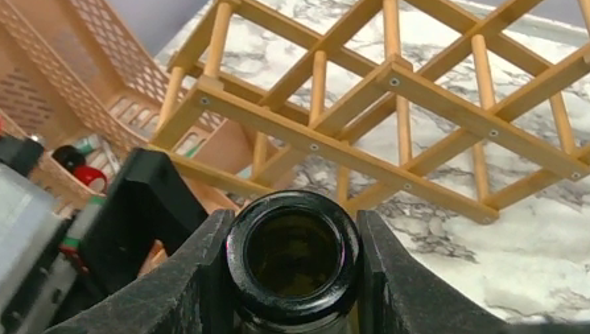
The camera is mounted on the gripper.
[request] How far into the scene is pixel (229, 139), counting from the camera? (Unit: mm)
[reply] 647 millimetres
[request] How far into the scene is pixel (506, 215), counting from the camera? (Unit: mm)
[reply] 588 millimetres
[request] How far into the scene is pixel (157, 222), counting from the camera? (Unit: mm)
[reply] 275 millimetres
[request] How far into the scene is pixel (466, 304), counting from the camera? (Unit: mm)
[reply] 86 millimetres
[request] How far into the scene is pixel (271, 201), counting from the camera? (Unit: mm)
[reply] 121 millimetres
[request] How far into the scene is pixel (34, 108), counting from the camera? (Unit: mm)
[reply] 728 millimetres
